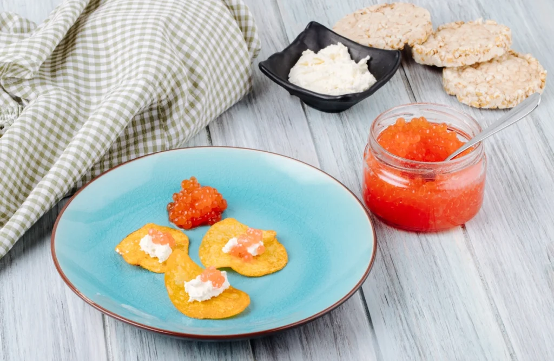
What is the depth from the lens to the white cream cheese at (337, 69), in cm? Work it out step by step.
Opposite edges: (288, 79), (367, 66)
Physical size across the view ≈ 6.5 cm
Apparent size = √((367 − 288)² + (79 − 66)²) = 80 px
Focal length ≈ 1410 px
Depth = focal length × physical size ÷ apparent size = 1410 × 6.5 ÷ 80 = 114.6 cm
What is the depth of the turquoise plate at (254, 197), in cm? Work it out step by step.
Opposite edges: (50, 244), (377, 244)
Physical size across the view ≈ 23.2 cm
Apparent size = 377 − 50 = 327 px
Depth = focal length × physical size ÷ apparent size = 1410 × 23.2 ÷ 327 = 100.0 cm
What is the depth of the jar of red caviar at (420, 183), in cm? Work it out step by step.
Opposite edges: (423, 102), (423, 232)
Physical size across the view ≈ 9.3 cm
Apparent size = 232 − 102 = 130 px
Depth = focal length × physical size ÷ apparent size = 1410 × 9.3 ÷ 130 = 100.9 cm
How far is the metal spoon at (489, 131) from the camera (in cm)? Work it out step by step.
Opposite edges: (448, 160), (540, 93)
Physical size across the view ≈ 8.1 cm
Apparent size = √((540 − 448)² + (160 − 93)²) = 114 px
Depth = focal length × physical size ÷ apparent size = 1410 × 8.1 ÷ 114 = 100.2 cm
